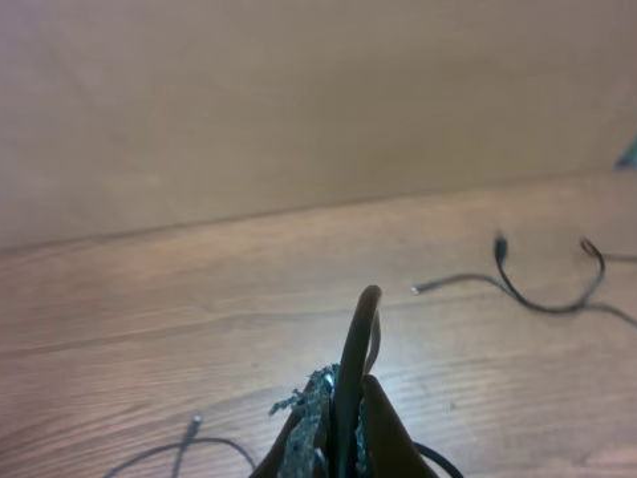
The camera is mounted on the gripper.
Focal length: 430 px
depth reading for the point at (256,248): 644 millimetres
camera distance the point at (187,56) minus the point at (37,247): -265 millimetres
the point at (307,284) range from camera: 603 millimetres
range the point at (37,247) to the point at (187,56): 449 millimetres
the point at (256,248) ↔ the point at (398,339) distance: 244 millimetres
